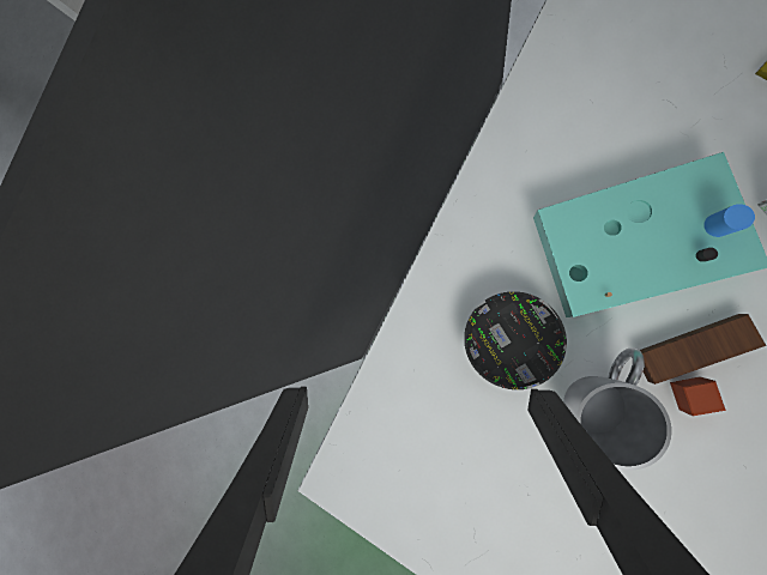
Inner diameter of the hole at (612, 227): 1.7 cm
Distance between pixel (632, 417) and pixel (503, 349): 14.6 cm
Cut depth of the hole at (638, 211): 0.4 cm
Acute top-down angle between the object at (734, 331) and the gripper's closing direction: 23 degrees
